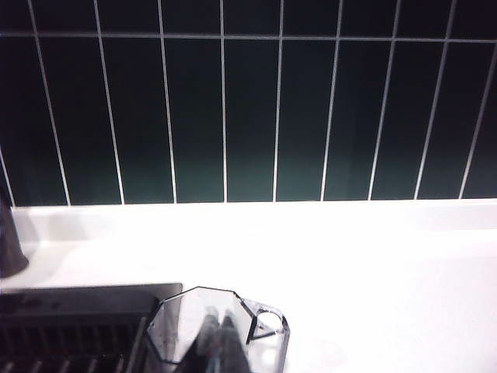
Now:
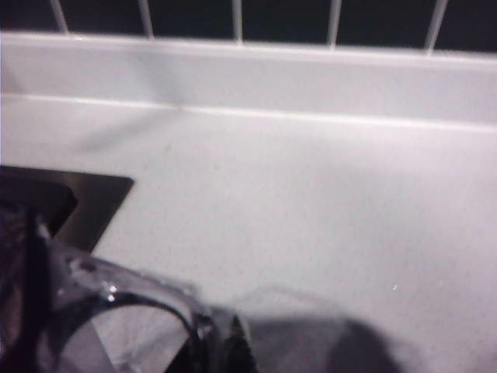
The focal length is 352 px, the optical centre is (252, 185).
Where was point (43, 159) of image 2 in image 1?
[125, 279]
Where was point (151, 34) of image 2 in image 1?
[175, 200]
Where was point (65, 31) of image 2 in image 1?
[123, 202]
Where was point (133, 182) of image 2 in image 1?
[182, 284]
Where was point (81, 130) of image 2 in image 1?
[137, 259]
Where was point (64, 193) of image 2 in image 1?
[151, 294]
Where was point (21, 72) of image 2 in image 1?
[91, 227]
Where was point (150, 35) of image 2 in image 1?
[174, 201]
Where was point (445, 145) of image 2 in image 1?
[338, 245]
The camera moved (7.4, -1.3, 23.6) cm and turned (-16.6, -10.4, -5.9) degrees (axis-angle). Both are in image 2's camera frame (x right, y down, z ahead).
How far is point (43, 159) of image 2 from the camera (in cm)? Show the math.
Same point in image 1: (125, 279)
Lens distortion: small
With the camera's turn undone = (125, 279) rotated by (16.6, 10.4, 5.9) degrees = (193, 164)
Shift in x = 193 - 43 = 150 px
Pixels from centre = 193 - 252 = -59 px
Depth = (focal length · move right - pixels from centre · move ahead) / shift = (352 · 7.4 - (-59) · 23.6) / 150 = (2604.8 - (-1392.4)) / 150 = 3997.2 / 150 = 26.6 cm
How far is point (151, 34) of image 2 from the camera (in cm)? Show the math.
Same point in image 1: (175, 200)
Lens distortion: small
With the camera's turn undone = (175, 200) rotated by (16.6, 10.4, 5.9) degrees = (243, 92)
Shift in x = 243 - 151 = 92 px
Pixels from centre = 243 - 252 = -9 px
Depth = (focal length · move right - pixels from centre · move ahead) / shift = (352 · 7.4 - (-9) · 23.6) / 92 = (2604.8 - (-212.4)) / 92 = 2817.2 / 92 = 30.6 cm
